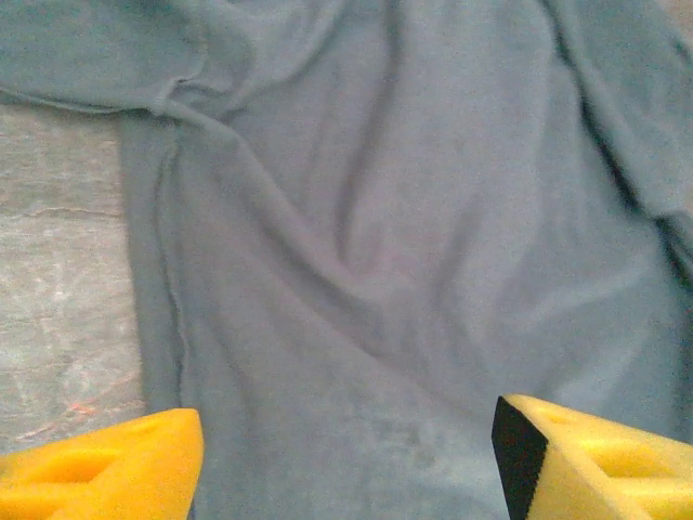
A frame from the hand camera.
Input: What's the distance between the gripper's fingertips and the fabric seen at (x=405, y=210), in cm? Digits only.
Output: 20.1
